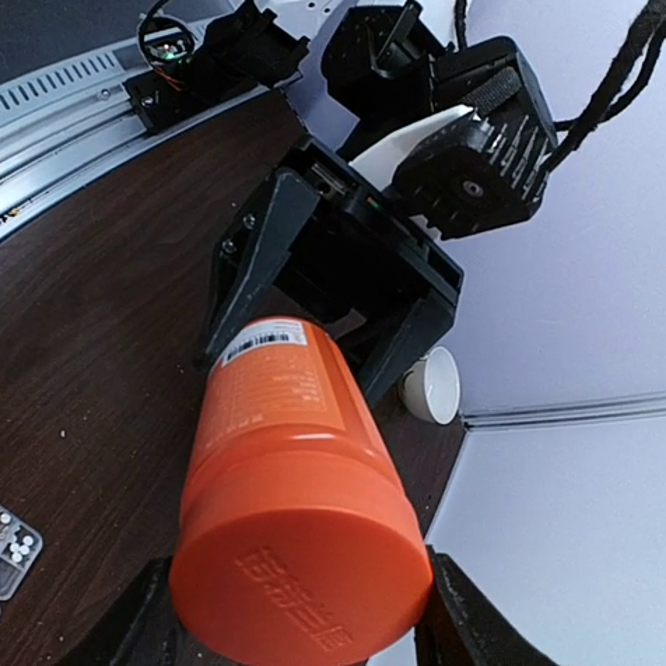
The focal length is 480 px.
Q: Quick sanity check: is the orange bottle at 302,568 closer than 10 millimetres to the end effector tips?
A: No
